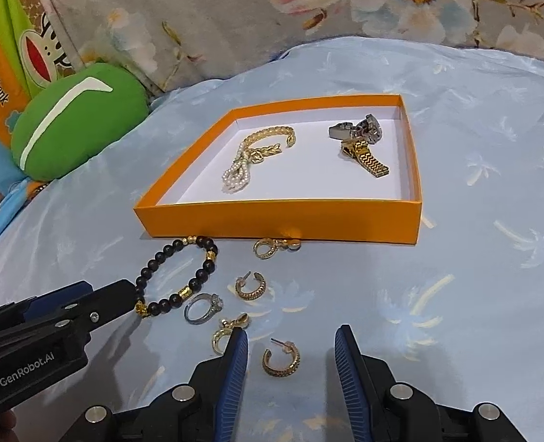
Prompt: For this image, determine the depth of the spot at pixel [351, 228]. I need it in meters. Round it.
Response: It's about 0.17 m away.

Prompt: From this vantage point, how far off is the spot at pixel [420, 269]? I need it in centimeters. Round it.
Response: 15 cm from the camera.

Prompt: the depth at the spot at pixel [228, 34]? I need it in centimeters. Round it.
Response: Roughly 51 cm from the viewpoint.

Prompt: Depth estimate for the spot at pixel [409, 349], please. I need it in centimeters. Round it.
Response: About 12 cm.

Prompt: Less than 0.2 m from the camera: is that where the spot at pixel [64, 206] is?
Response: No.

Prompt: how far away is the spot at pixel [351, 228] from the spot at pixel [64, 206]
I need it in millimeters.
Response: Just about 423 mm.

